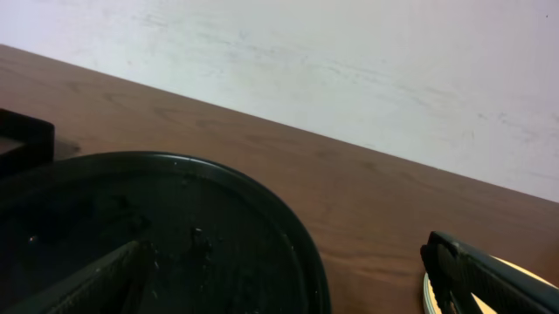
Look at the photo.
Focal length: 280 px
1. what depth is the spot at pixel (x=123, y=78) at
Close to 63.2 centimetres.
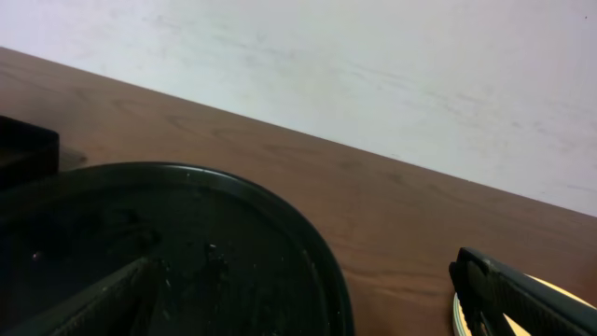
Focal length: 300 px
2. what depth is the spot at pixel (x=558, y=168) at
Close to 58.3 centimetres.
